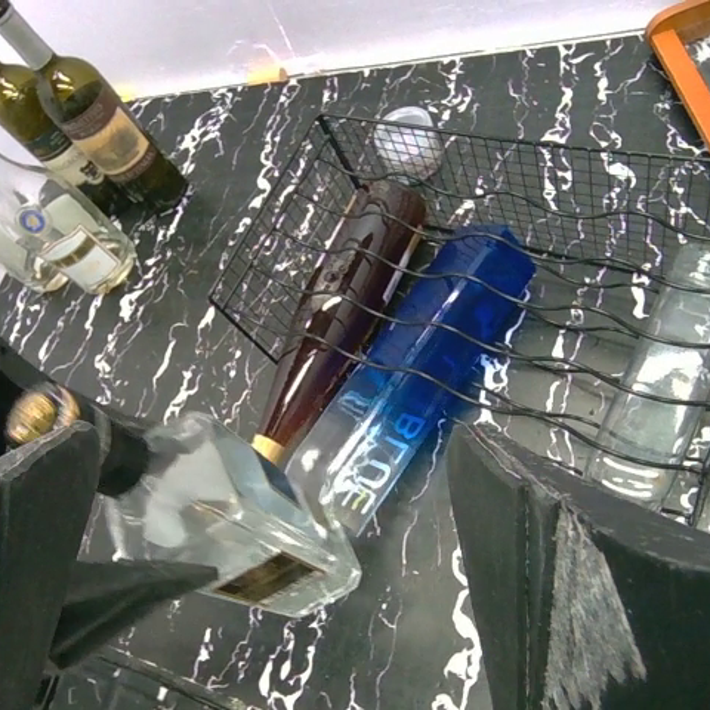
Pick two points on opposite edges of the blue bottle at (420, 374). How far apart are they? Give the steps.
Real size ≈ 9.8 cm
Opposite edges: (374, 341), (464, 406)
Size in pixels = sqrt((464 - 374)^2 + (406 - 341)^2) = 111 px
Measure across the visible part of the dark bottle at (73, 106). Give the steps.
Real size ≈ 6.9 cm
Opposite edges: (57, 122), (104, 79)
Size in pixels = sqrt((104 - 57)^2 + (122 - 79)^2) = 64 px
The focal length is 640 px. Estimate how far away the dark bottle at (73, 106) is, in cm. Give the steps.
Depth = focal length * real size / size in pixels = 640 * 6.9 / 64 = 69.0 cm
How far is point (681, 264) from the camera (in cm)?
46.5
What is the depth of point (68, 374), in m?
0.769
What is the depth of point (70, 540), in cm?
13.0
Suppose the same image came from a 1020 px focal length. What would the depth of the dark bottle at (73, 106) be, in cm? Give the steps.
Depth = focal length * real size / size in pixels = 1020 * 6.9 / 64 = 110.0 cm
